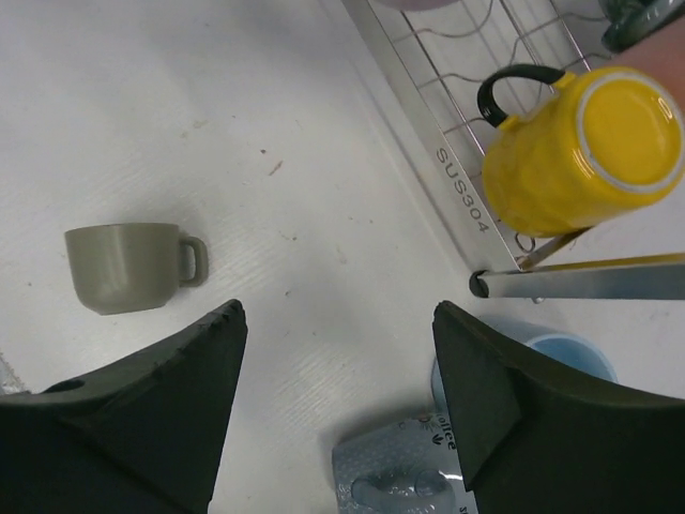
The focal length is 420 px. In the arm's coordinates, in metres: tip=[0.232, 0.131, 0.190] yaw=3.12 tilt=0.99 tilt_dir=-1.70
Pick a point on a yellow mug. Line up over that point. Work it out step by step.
Yellow mug: at (597, 154)
Where the gripper would land: (304, 305)
Gap right in the image ≈ 0.144 m
Gap up in the image ≈ 0.081 m
Image right, in the arm's axes = (cos(yaw), sin(yaw)) = (cos(3.12), sin(3.12)) = (-1.000, 0.022)
Image up, in the arm's axes = (-sin(yaw), cos(yaw)) = (-0.022, -1.000)
Move = gap right * image right + gap up * image up = 0.144 * (-1.000, 0.022) + 0.081 * (-0.022, -1.000) = (-0.146, -0.078) m
Goal = tip + move = (0.232, 0.131) + (-0.146, -0.078) = (0.086, 0.053) m
Distance to move = sqrt((-0.146)^2 + (-0.078)^2) = 0.166 m
Lined up already (within 0.02 m)? 0.166 >= 0.02, so no
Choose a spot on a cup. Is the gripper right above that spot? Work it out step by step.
Cup: at (124, 265)
Where the gripper would land: (304, 305)
Gap right in the image ≈ -0.113 m
Gap up in the image ≈ 0.025 m
Image right, in the arm's axes = (cos(yaw), sin(yaw)) = (cos(3.12), sin(3.12)) = (-1.000, 0.022)
Image up, in the arm's axes = (-sin(yaw), cos(yaw)) = (-0.022, -1.000)
Move = gap right * image right + gap up * image up = -0.113 * (-1.000, 0.022) + 0.025 * (-0.022, -1.000) = (0.112, -0.027) m
Goal = tip + move = (0.232, 0.131) + (0.112, -0.027) = (0.344, 0.104) m
Distance to move = sqrt(0.112^2 + (-0.027)^2) = 0.115 m
Lined up (within 0.02 m)? 0.115 >= 0.02, so no
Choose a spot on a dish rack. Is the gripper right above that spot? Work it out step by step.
Dish rack: at (429, 53)
Where the gripper would land: (304, 305)
Gap right in the image ≈ 0.103 m
Gap up in the image ≈ 0.216 m
Image right, in the arm's axes = (cos(yaw), sin(yaw)) = (cos(3.12), sin(3.12)) = (-1.000, 0.022)
Image up, in the arm's axes = (-sin(yaw), cos(yaw)) = (-0.022, -1.000)
Move = gap right * image right + gap up * image up = 0.103 * (-1.000, 0.022) + 0.216 * (-0.022, -1.000) = (-0.108, -0.214) m
Goal = tip + move = (0.232, 0.131) + (-0.108, -0.214) = (0.124, -0.083) m
Distance to move = sqrt((-0.108)^2 + (-0.214)^2) = 0.240 m
Lined up (within 0.02 m)? 0.240 >= 0.02, so no
